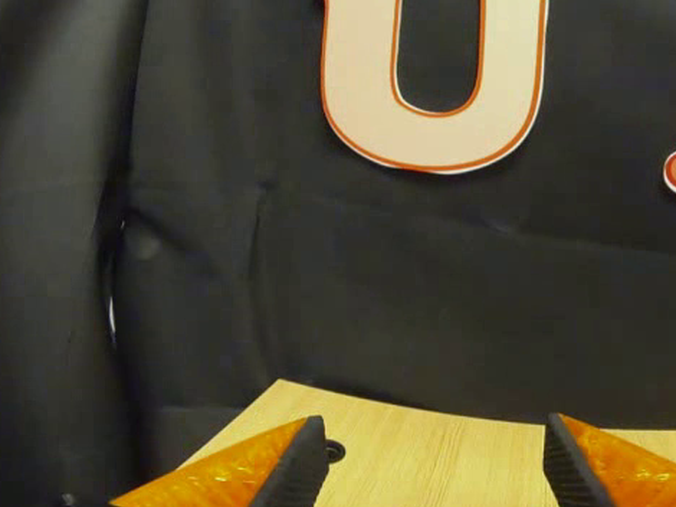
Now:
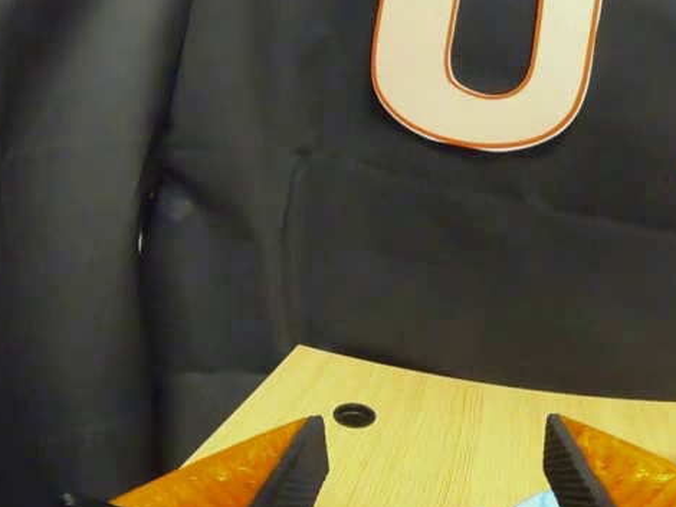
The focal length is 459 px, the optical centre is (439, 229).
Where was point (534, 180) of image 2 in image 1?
[501, 203]
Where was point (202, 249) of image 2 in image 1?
[172, 286]
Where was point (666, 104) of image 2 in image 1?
[635, 105]
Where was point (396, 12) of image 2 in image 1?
[339, 32]
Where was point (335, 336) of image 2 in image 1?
[313, 370]
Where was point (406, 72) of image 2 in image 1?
[354, 96]
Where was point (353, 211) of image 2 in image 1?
[315, 242]
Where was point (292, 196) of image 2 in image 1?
[258, 229]
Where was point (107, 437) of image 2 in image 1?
[88, 463]
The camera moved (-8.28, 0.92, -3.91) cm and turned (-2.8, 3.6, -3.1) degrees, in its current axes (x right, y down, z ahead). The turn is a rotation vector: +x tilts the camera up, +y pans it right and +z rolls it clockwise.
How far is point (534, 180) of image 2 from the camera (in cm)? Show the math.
Same point in image 1: (501, 203)
Lens distortion: too large to triangulate
Depth ≈ 54.8 cm
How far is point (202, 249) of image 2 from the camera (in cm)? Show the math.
Same point in image 1: (172, 286)
Lens distortion: too large to triangulate
Depth ≈ 59.0 cm
